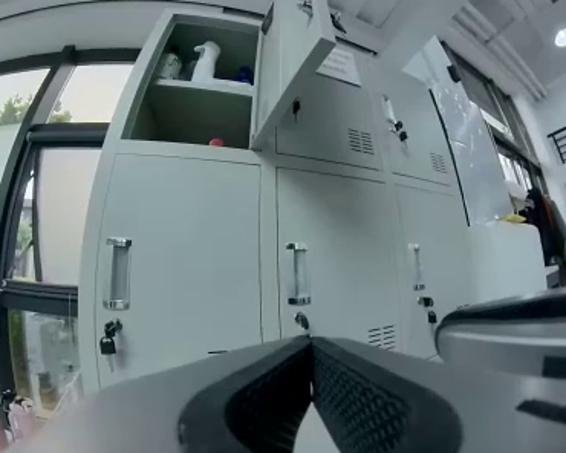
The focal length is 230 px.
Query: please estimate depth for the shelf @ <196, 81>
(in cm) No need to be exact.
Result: Depth: 52 cm.
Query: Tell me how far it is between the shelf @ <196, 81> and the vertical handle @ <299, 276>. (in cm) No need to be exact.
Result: It comes to 53 cm.
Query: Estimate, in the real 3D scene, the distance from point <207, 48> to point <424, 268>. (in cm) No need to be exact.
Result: approx 82 cm
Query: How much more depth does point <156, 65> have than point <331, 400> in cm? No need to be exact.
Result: Something like 39 cm.
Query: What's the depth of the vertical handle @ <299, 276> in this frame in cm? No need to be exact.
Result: Somewhere near 40 cm.
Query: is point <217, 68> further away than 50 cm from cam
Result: yes
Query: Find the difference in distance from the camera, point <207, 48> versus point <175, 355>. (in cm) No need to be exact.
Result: Something like 24 cm.
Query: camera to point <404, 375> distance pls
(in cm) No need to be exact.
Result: 6 cm.
